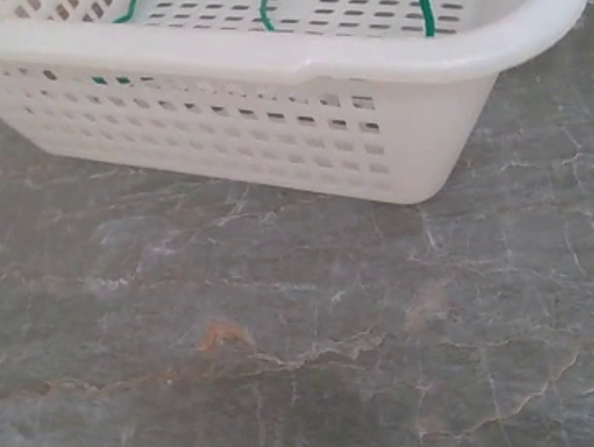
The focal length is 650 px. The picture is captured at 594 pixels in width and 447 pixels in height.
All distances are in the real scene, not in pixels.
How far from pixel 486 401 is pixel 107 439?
0.426ft

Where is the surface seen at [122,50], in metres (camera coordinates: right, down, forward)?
(-0.049, -0.048, 0.180)

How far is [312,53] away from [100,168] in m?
0.172

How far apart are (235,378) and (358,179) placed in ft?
0.275

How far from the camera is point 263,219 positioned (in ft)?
0.885

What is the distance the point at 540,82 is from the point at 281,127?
0.465 ft

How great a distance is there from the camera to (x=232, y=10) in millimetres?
355

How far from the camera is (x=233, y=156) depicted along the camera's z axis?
24.5cm

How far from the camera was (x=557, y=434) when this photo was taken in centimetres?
19.9

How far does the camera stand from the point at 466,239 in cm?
24.8

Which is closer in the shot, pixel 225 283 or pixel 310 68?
pixel 310 68

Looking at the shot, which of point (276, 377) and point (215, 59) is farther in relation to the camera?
point (276, 377)

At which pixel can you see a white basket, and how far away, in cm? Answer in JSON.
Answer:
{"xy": [246, 51], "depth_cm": 16.9}

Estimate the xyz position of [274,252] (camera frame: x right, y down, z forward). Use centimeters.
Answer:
(-0.9, 1.2, 25.8)

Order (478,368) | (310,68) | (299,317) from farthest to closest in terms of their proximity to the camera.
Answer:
(299,317) > (478,368) > (310,68)

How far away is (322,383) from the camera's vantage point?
22.1 centimetres

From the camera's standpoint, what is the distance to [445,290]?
236 millimetres

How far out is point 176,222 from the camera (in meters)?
0.276
